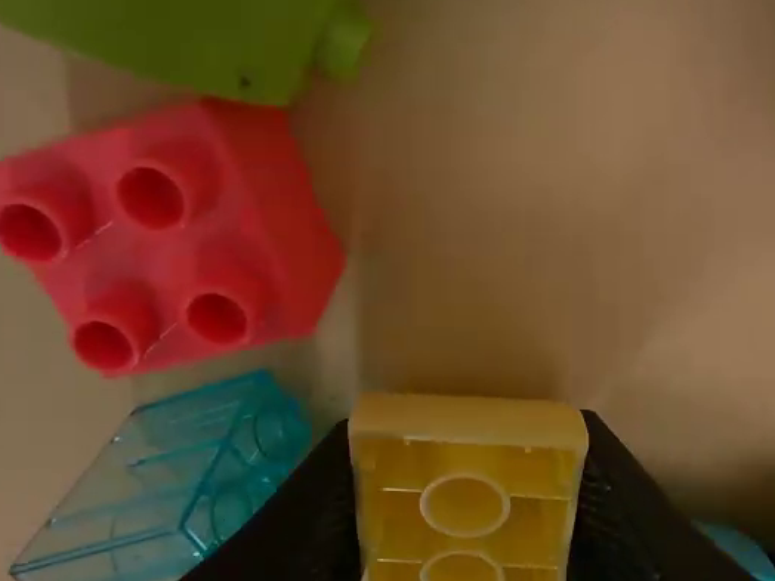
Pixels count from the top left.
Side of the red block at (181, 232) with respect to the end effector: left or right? Left
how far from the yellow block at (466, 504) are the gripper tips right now 11 mm
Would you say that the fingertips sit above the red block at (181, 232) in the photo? No
